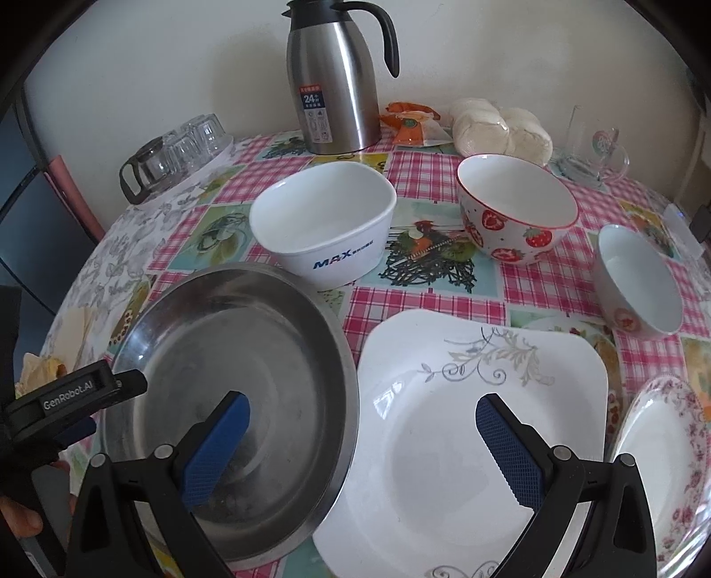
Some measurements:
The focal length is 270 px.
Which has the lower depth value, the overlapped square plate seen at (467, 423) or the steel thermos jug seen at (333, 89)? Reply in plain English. In the depth comparison of the overlapped square plate seen at (467, 423) and the steel thermos jug seen at (333, 89), the closer one is the overlapped square plate.
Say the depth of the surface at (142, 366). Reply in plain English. The z-distance from the camera to the surface at (142, 366) is 19.8 centimetres.
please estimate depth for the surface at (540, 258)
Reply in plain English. Measured from the camera, the surface at (540, 258) is 20.3 centimetres away.
